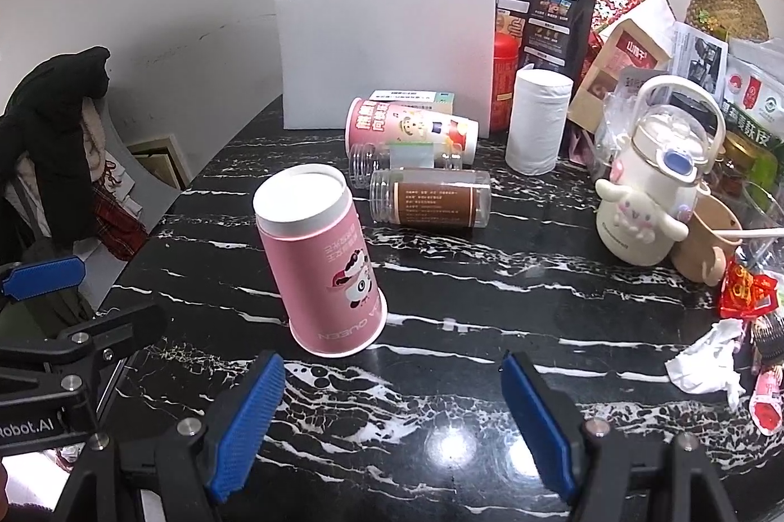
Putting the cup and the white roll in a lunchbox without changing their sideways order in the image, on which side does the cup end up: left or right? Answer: left
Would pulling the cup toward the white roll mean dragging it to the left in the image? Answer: no
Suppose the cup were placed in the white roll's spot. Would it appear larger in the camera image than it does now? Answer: no
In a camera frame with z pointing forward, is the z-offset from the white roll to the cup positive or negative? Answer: negative
